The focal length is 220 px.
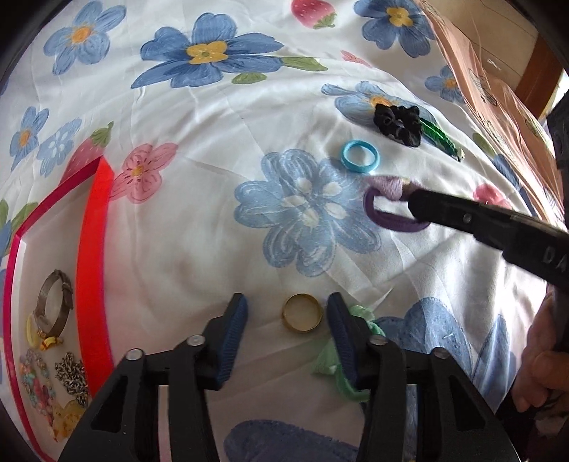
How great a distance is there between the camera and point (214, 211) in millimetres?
149

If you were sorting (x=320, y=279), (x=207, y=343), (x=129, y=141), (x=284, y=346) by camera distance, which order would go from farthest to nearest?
(x=129, y=141) → (x=320, y=279) → (x=284, y=346) → (x=207, y=343)

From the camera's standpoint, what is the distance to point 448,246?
14.4 centimetres

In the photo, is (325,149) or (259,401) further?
(325,149)

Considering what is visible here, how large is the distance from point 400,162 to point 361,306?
14.9 cm

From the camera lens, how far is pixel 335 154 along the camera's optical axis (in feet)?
0.598

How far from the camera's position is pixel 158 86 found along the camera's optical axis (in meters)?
0.231

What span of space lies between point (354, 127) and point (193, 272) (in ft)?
0.652

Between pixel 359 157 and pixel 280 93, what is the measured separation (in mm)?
137

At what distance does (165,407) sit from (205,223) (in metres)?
0.124

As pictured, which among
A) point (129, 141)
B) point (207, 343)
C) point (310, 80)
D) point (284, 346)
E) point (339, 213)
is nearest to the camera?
point (207, 343)

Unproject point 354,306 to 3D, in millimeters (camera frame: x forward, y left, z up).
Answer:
(120, -38, -36)

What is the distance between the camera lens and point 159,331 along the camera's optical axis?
0.107 m

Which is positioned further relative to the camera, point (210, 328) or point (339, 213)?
point (339, 213)

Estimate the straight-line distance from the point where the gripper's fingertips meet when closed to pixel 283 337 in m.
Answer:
0.025

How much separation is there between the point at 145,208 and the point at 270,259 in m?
0.112

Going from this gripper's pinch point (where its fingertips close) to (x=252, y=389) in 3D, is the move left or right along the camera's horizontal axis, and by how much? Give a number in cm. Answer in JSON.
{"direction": "left", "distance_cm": 1.9}

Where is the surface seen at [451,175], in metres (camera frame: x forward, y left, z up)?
(0.189, -0.185, 0.077)

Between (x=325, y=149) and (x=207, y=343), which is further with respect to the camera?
(x=325, y=149)

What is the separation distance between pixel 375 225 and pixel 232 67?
13.16 inches

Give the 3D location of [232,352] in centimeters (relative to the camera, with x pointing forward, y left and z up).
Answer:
(8.3, 2.4, -4.6)

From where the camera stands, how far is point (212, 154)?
0.172 metres

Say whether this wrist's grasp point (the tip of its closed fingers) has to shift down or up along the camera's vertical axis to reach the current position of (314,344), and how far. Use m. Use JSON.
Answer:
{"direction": "down", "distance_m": 0.020}

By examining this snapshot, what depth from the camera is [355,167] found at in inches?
6.79

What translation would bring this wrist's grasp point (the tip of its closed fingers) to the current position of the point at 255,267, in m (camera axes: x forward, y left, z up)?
(0.001, 0.020, 0.020)

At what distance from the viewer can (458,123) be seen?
0.342 m

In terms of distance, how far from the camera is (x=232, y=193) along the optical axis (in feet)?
0.515
